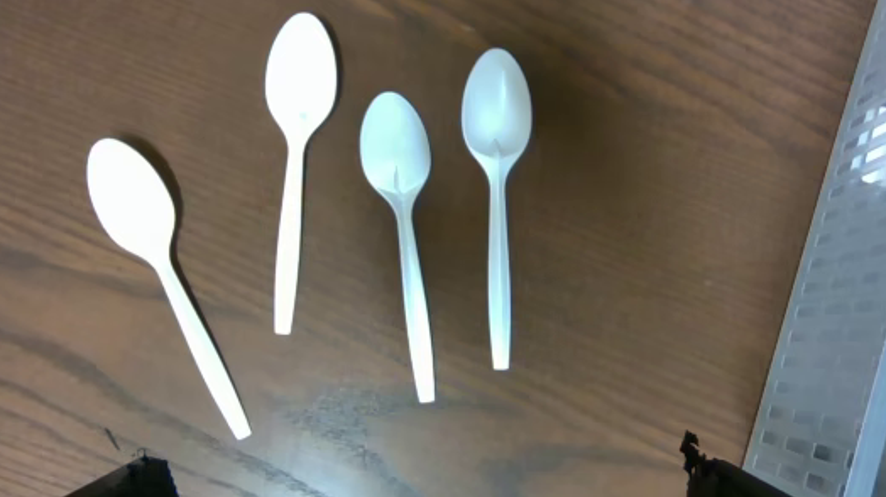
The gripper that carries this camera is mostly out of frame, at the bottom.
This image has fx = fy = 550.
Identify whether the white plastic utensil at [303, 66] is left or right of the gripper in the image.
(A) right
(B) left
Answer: B
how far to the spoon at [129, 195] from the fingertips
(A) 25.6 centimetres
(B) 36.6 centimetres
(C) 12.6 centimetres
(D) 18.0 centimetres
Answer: A
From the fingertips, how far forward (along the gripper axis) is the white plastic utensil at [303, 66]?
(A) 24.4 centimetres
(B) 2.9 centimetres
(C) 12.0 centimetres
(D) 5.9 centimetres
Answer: A
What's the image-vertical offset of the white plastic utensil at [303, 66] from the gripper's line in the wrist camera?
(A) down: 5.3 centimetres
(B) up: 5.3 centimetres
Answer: B
